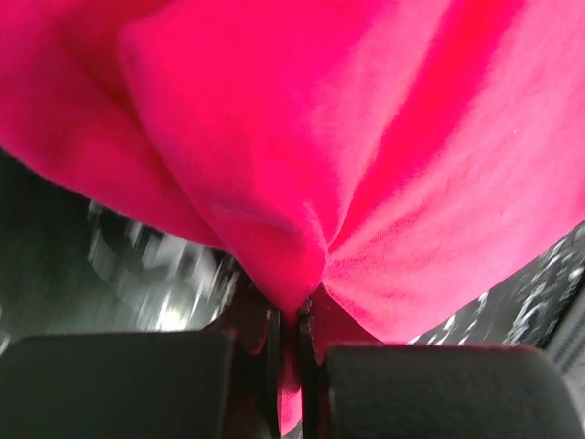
Am I right that the point at (x=213, y=144) is closer to the camera than the point at (x=385, y=74), or not?
yes
Is the point at (x=311, y=195) at less than 5 cm from the camera?
no
As seen in the photo, which lies farther from the camera: the point at (x=108, y=181) or the point at (x=184, y=270)?
It would be the point at (x=184, y=270).
What's the camera's distance to the point at (x=347, y=125)? Give it in centimeters. No need to be exact.
12 cm from the camera.
The point at (x=108, y=181) from the point at (x=184, y=270), distance? Give it in centimeters. No need to be exact.
5 cm
Could you check if the point at (x=198, y=135) is closer to the camera than 20 cm?
yes
